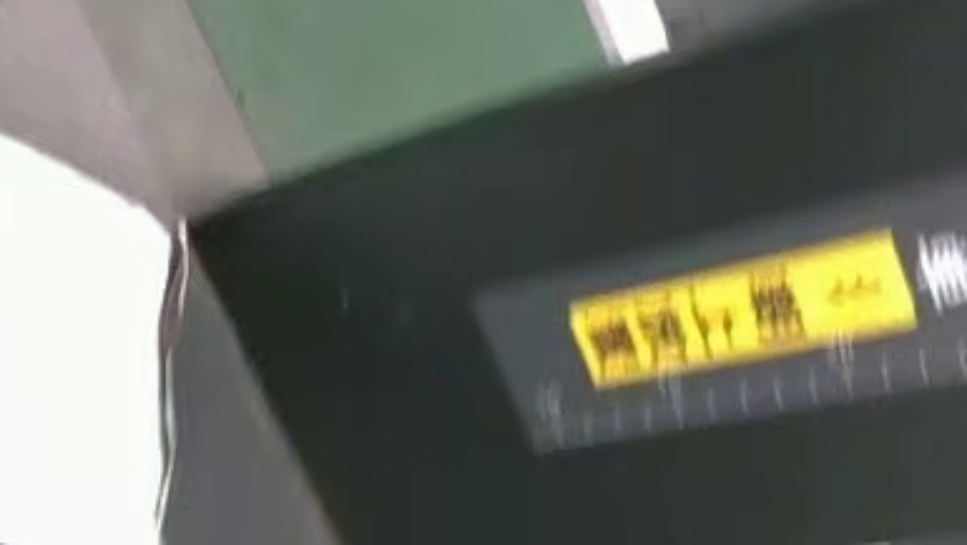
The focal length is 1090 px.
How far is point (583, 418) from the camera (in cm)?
31.2
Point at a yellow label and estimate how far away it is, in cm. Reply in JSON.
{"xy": [815, 297], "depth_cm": 27.6}
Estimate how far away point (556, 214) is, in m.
0.297
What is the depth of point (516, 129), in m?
0.295
